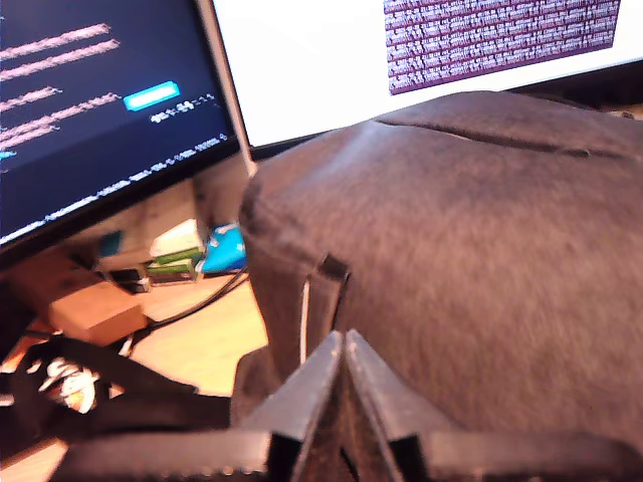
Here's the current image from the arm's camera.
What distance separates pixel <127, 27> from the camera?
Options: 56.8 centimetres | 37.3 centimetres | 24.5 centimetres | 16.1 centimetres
37.3 centimetres
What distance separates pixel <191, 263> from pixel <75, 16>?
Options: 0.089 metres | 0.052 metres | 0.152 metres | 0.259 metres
0.259 metres
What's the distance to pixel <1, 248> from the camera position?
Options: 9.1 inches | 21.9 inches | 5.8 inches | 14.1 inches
14.1 inches
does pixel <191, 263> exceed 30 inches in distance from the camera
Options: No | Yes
No
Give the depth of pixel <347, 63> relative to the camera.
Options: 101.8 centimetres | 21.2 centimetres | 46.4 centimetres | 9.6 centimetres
46.4 centimetres
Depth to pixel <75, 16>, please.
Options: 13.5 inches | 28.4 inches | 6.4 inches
13.5 inches
